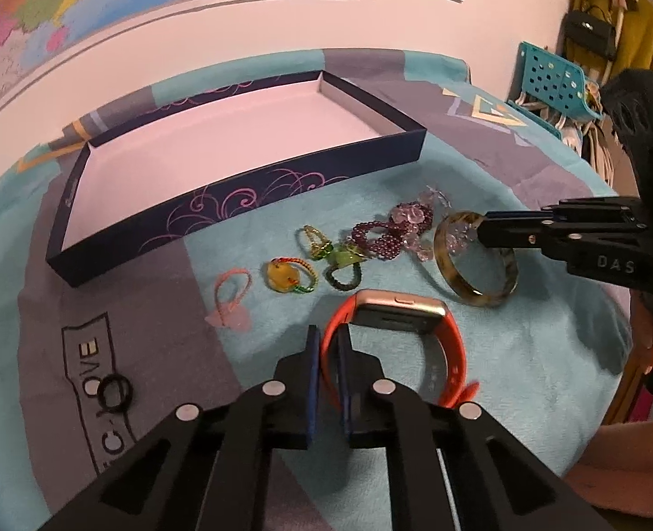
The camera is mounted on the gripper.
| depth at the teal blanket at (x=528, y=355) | 0.121 meters |
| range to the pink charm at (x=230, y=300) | 0.140 meters |
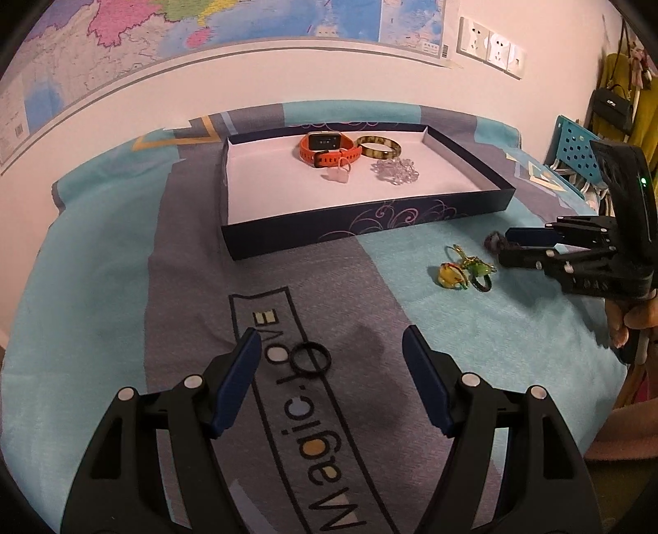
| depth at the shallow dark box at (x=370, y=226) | 0.194 meters |
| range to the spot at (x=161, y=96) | 0.244 meters |
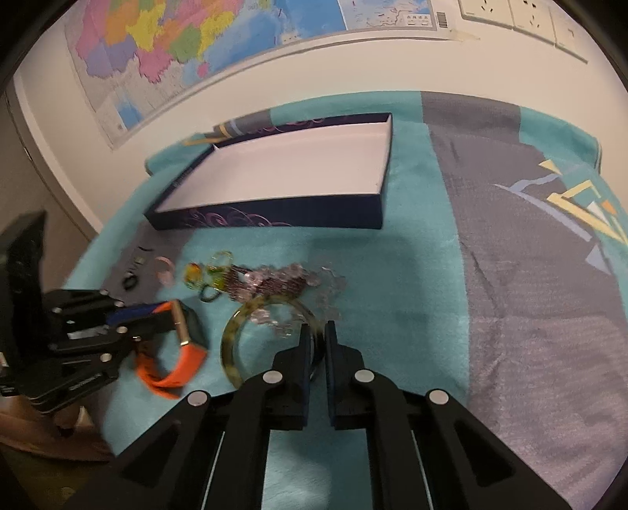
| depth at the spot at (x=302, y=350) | 0.093 meters |
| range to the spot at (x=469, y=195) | 0.169 meters |
